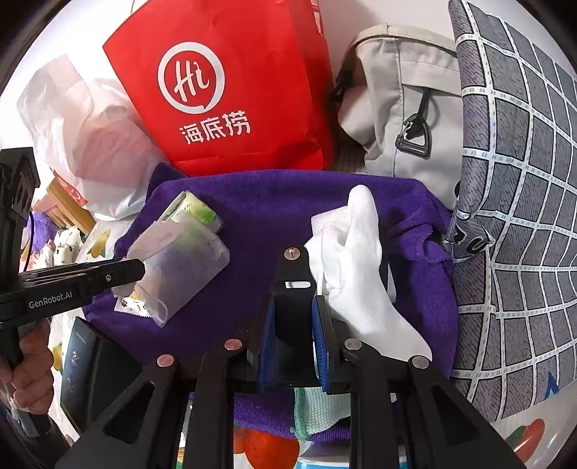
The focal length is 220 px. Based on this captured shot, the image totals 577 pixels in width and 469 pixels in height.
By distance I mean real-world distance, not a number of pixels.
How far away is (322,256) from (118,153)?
323 mm

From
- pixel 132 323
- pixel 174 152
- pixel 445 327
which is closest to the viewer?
pixel 445 327

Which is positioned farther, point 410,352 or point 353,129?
point 353,129

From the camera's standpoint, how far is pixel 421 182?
171 mm

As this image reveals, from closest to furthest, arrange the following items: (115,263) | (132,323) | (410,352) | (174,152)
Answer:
(410,352)
(115,263)
(132,323)
(174,152)

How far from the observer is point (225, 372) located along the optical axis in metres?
0.06

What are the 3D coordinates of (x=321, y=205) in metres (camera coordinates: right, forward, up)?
(0.027, 0.215, 0.039)

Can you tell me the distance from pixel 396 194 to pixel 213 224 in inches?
6.95

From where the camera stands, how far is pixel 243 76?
151mm

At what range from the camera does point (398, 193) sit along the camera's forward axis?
0.583 feet

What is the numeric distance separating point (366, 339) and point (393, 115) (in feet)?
0.61

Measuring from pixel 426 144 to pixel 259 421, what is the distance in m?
0.24

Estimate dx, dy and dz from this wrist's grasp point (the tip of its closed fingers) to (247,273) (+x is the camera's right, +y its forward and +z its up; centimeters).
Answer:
(-4.2, 6.8, 1.1)

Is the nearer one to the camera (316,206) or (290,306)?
(290,306)

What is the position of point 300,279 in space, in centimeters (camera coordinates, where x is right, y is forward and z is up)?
(0.4, 12.3, -1.9)

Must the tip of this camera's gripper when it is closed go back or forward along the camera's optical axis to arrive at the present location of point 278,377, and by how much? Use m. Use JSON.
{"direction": "back", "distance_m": 0.027}

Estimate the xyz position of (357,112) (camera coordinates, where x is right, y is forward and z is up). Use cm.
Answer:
(6.3, 18.5, 13.1)

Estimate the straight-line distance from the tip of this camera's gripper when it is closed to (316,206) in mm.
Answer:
117

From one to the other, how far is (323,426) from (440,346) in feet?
0.27

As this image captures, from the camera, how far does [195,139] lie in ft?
0.73

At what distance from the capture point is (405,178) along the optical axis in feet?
0.59

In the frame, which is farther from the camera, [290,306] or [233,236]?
[233,236]

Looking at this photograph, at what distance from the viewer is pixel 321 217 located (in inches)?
6.70

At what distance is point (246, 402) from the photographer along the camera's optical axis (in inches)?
4.32

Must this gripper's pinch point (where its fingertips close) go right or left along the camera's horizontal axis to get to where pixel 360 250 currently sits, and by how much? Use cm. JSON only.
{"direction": "right", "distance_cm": 3.2}

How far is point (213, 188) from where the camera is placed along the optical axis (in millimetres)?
244

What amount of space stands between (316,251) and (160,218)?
0.668 ft
